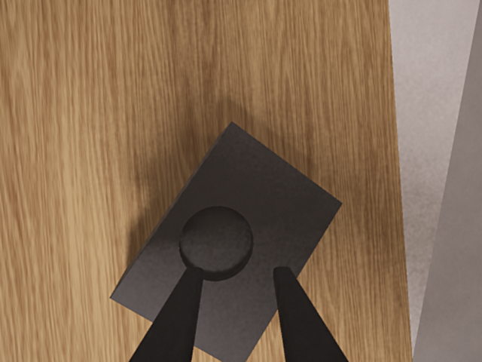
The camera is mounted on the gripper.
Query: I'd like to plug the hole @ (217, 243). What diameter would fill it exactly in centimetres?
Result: 4.0
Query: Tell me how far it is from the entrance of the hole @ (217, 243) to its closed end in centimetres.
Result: 0.6
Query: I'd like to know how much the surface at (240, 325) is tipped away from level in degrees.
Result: 0
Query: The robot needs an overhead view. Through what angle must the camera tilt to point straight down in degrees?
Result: 12
